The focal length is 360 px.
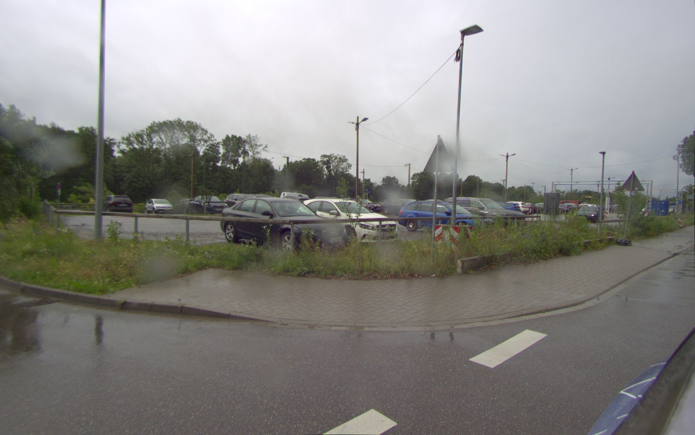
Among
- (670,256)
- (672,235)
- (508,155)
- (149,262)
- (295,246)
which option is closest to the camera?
(149,262)

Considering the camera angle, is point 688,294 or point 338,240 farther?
point 338,240

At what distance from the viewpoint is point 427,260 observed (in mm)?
7571

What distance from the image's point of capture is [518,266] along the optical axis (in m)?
8.49

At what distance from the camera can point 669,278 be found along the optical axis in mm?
7764

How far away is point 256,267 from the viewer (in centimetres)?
768

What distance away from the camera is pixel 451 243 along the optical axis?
29.2 ft

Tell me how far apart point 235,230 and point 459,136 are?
7.25m

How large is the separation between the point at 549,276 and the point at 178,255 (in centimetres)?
799

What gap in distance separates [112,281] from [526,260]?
30.2 ft

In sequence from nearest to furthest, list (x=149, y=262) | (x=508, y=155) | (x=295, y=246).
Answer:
(x=149, y=262)
(x=295, y=246)
(x=508, y=155)

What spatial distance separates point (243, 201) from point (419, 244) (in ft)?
18.1

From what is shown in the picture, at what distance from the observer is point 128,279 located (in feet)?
20.9

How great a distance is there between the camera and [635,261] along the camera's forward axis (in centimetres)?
1007

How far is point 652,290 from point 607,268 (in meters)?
2.22

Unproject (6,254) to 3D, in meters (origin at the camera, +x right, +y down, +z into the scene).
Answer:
(-7.34, 0.86, 7.84)

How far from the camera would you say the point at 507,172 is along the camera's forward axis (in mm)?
51854

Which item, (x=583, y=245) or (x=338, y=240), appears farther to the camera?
(x=583, y=245)

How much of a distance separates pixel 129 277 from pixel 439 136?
266 inches

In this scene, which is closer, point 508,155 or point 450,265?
point 450,265

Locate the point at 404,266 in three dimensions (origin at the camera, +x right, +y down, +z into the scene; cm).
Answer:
(132, 111, 777)

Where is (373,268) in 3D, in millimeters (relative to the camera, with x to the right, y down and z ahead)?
(636, 1106, 7583)

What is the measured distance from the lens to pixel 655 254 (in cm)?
1168
